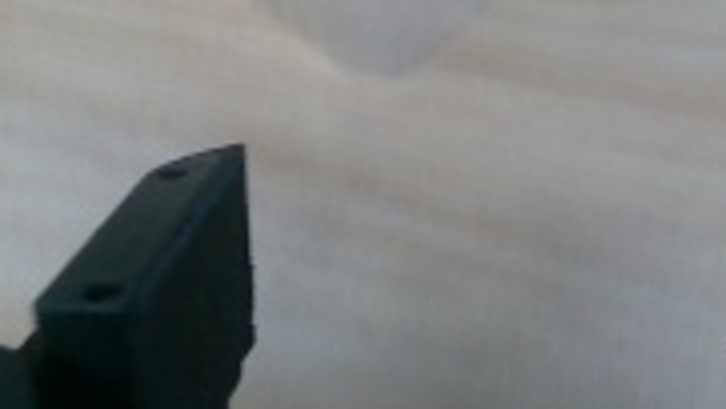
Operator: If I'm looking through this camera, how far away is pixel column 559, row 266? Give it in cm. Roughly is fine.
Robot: 15 centimeters
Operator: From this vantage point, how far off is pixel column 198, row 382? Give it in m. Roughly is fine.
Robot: 0.08 meters
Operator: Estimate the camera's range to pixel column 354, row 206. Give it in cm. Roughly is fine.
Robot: 15 centimeters
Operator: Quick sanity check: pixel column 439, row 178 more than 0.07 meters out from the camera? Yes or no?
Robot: yes
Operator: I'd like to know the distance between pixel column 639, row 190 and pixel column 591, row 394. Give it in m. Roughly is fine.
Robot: 0.04 meters
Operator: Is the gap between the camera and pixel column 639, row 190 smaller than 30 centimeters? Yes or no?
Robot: yes
